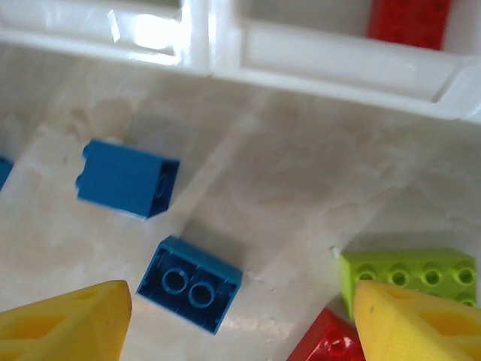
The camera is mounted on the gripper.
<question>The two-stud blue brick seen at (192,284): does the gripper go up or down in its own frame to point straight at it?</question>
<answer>down</answer>
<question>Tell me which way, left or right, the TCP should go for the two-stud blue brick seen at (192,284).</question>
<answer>left</answer>
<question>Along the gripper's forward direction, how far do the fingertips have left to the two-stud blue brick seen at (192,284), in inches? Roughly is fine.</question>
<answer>2 inches</answer>
